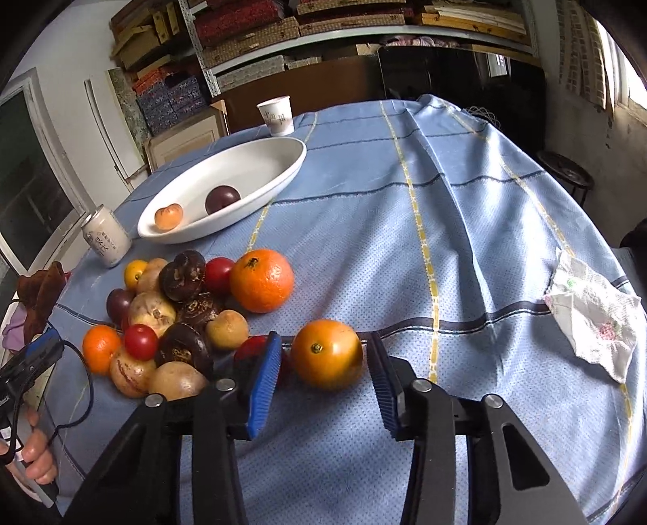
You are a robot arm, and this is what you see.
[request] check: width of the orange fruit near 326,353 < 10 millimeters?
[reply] No.
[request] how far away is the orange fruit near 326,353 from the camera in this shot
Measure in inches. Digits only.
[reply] 4
